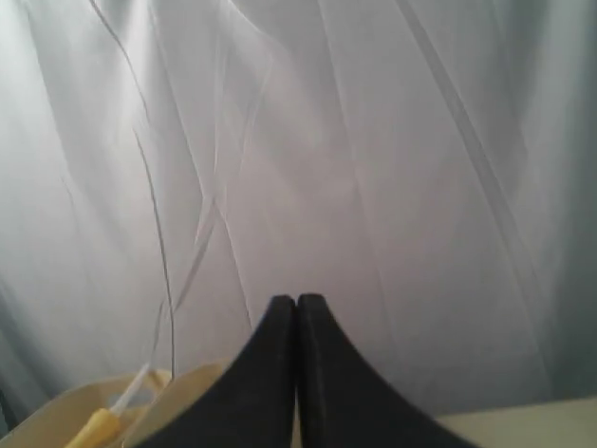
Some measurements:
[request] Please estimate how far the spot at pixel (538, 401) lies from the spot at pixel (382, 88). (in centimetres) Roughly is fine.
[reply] 59 centimetres.
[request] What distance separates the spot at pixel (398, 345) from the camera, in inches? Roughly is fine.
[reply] 32 inches.
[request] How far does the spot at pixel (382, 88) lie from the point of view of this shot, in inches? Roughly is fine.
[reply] 30 inches.
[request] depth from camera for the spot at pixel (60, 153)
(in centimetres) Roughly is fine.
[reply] 88 centimetres.
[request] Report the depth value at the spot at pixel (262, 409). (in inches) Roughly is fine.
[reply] 3 inches.
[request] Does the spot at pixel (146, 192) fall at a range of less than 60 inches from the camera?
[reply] Yes.
